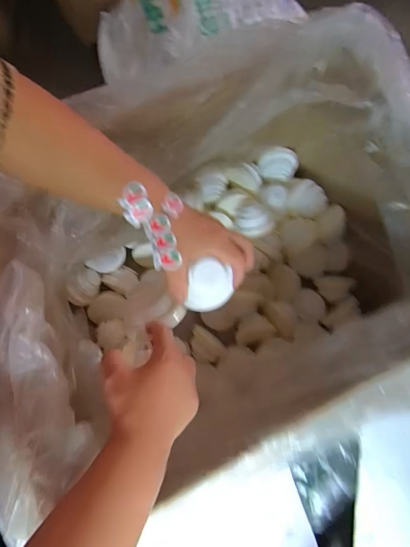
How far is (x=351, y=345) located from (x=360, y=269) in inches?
12.00

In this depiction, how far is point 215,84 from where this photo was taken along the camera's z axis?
1.438 ft

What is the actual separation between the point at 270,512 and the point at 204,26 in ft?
5.11

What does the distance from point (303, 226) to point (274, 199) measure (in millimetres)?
85

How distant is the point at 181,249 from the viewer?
1.049 feet

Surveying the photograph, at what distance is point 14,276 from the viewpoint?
0.32 m

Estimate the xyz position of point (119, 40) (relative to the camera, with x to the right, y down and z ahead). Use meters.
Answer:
(-0.353, -0.954, 1.227)

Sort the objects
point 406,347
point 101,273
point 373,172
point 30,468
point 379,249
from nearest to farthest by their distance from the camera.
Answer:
point 30,468, point 406,347, point 373,172, point 379,249, point 101,273

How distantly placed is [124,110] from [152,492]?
1.340ft

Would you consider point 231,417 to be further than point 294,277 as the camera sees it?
No

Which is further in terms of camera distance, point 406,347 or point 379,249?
point 379,249

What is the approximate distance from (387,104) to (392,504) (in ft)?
1.66

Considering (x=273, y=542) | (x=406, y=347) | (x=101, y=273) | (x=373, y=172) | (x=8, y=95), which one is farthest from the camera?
(x=101, y=273)

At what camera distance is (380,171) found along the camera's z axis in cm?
47.7

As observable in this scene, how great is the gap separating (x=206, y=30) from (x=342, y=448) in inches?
58.89

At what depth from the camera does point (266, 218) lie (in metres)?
0.58

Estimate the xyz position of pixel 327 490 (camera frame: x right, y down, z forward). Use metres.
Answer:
(0.163, 0.287, 0.396)

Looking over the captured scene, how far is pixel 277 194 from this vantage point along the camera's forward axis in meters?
0.65

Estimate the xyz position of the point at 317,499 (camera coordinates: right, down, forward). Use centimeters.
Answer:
(14.9, 29.8, 39.4)

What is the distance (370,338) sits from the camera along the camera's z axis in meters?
0.36

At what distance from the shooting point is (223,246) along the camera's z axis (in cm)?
34.0

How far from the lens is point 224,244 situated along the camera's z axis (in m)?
0.34

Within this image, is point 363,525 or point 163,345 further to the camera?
point 363,525
